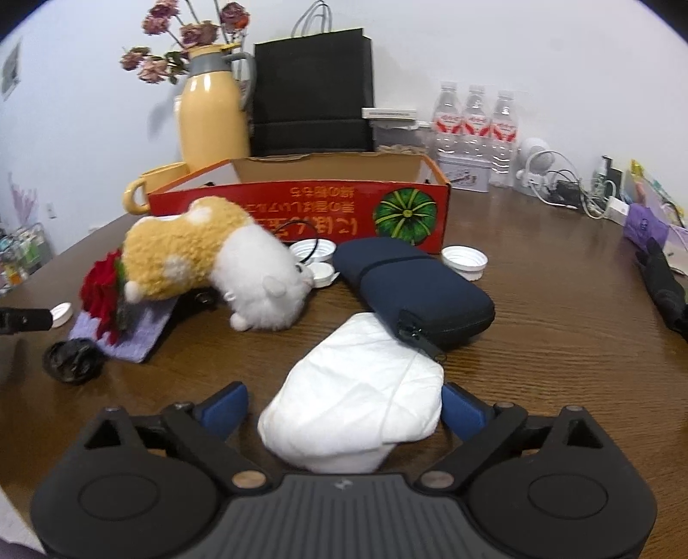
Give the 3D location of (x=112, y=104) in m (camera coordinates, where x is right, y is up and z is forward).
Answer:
(-0.801, 0.713, 0.709)

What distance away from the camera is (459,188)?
550mm

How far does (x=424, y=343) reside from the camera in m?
0.153

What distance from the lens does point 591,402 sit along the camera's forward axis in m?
0.145

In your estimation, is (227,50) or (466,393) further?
(227,50)

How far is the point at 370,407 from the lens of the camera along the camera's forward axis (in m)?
0.121

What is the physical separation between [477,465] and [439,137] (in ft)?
2.203

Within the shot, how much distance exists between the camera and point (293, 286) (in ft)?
0.647

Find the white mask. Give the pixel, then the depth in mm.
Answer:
(357, 407), 121 mm

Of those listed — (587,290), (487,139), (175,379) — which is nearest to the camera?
(175,379)

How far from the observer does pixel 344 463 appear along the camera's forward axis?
0.112m

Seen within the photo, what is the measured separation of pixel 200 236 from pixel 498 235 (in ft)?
1.079

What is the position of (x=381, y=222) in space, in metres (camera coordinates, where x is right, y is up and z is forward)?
(0.035, 0.081, 0.288)

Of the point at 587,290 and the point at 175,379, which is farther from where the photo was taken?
the point at 587,290

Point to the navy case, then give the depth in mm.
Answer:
(412,288), 185 mm

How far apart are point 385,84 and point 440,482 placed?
0.753 metres

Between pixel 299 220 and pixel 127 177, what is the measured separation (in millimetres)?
993

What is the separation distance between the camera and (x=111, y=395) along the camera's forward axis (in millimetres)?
156

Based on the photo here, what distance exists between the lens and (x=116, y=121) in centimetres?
74.7
